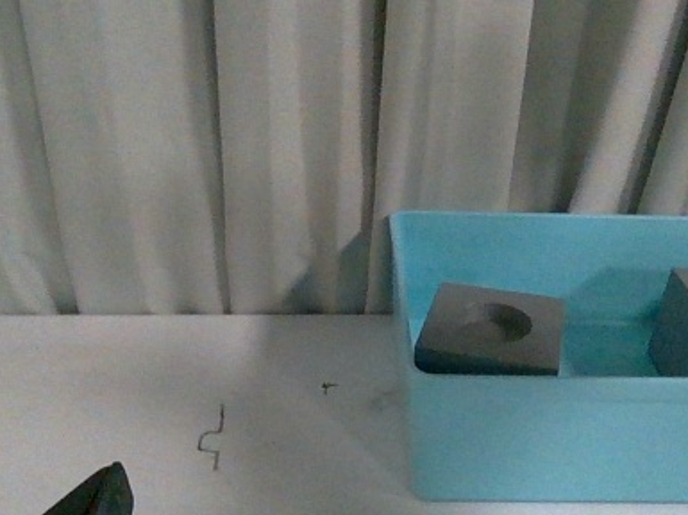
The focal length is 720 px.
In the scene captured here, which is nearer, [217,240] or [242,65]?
[242,65]

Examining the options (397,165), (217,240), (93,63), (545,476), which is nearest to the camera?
(545,476)

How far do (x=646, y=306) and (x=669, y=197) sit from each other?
3.81 inches

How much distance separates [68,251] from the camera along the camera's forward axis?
0.594m

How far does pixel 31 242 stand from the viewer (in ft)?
1.971

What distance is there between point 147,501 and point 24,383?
0.171 meters

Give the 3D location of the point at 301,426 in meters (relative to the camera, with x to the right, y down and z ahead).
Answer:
(-0.031, 0.122, 0.506)

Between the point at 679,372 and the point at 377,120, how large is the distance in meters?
0.295

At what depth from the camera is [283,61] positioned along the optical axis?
52.3 centimetres

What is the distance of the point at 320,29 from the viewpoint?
1.707ft

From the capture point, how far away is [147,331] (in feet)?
2.002

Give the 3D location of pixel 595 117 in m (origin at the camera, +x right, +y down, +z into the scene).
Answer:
(0.193, -0.106, 0.557)

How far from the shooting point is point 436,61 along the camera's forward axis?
520 millimetres

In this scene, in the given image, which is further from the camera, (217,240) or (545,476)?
(217,240)

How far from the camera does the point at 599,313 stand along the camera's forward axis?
62.3 cm

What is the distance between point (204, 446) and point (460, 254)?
0.258 m

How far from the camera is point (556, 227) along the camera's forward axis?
58.4 centimetres

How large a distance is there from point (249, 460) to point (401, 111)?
27.3 cm

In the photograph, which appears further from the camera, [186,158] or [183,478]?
[186,158]

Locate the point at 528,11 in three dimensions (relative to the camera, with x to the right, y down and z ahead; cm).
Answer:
(12.7, -16.8, 50.8)

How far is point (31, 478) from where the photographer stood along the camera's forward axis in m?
0.456

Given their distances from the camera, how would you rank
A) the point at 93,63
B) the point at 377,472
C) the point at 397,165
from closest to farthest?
the point at 377,472 < the point at 93,63 < the point at 397,165

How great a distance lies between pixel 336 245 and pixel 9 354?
0.284 meters
